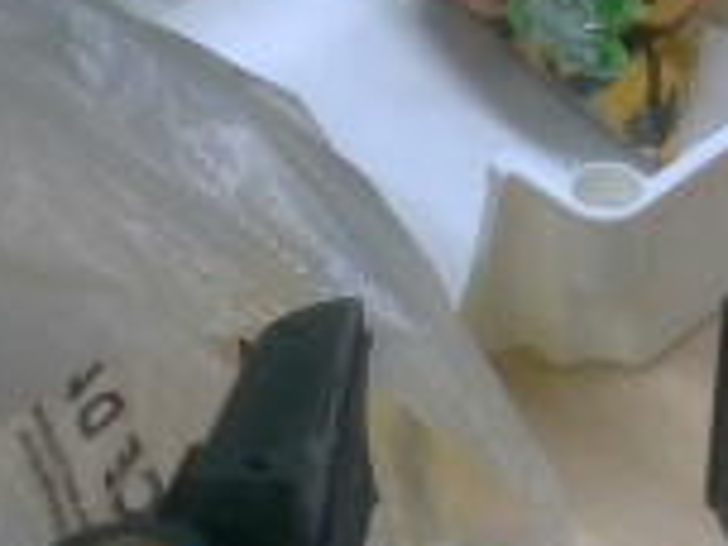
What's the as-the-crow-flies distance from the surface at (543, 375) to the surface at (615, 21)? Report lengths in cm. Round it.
Somewhere around 11 cm.
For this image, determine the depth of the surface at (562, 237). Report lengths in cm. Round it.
Roughly 23 cm from the viewpoint.
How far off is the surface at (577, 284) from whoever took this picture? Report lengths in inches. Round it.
I'd say 9 in.
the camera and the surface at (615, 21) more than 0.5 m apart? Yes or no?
no
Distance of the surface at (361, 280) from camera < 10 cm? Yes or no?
no
